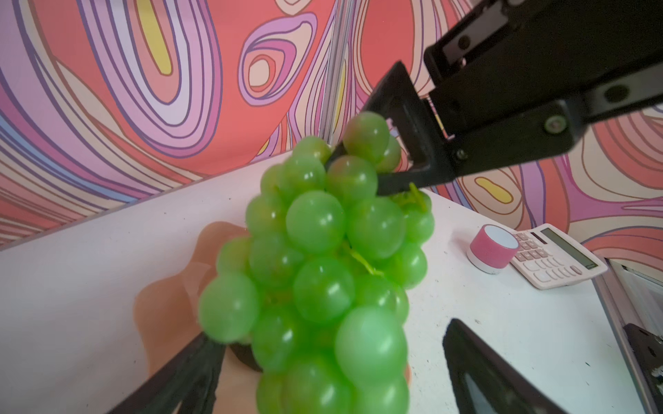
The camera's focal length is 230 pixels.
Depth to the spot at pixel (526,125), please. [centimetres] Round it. I'd say 9 centimetres.
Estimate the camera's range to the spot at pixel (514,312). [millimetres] Somewhere near 348 millimetres.
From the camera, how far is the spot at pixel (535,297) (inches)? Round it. It's 15 inches away.
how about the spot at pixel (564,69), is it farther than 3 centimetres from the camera Yes
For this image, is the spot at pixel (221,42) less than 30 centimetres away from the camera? No
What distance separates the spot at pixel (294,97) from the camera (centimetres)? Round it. The spot at pixel (294,97) sits about 64 centimetres away.
